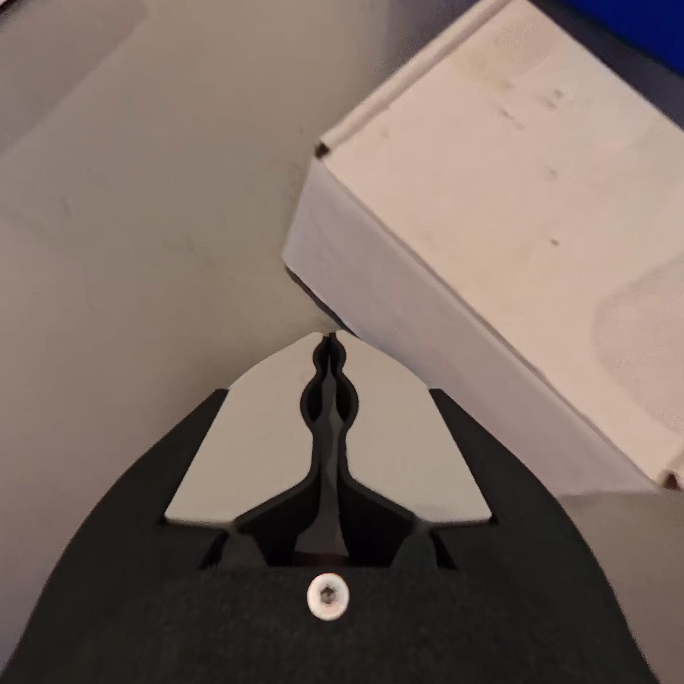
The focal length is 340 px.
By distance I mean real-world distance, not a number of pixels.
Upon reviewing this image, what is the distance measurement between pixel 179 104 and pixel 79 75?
54 mm

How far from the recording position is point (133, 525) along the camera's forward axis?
0.193 feet

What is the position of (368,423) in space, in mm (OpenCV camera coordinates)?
(6, 21, 83)

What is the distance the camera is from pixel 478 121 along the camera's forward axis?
0.401 feet

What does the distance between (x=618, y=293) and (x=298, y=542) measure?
5.88 inches

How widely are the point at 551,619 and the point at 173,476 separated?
0.229 feet

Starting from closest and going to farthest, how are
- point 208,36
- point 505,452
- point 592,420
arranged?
point 505,452 < point 592,420 < point 208,36

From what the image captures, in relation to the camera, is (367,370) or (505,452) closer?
(505,452)

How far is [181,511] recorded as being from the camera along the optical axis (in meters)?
0.061

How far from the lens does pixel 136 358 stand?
150mm

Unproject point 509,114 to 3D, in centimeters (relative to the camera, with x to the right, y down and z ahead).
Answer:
(5.7, -7.8, 12.4)

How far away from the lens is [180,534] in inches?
2.28

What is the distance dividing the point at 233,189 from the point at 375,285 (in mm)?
97

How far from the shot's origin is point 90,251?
6.29 inches

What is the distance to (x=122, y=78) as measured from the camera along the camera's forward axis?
181 mm

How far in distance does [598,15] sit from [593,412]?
0.782 feet

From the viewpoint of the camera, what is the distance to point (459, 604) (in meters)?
0.046

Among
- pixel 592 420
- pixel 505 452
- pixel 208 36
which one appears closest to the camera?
pixel 505 452

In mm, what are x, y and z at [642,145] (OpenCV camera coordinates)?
(104, -68, 125)

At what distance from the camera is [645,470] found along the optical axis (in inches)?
3.89

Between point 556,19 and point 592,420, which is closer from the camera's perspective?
point 592,420

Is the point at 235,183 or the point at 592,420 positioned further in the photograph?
the point at 235,183
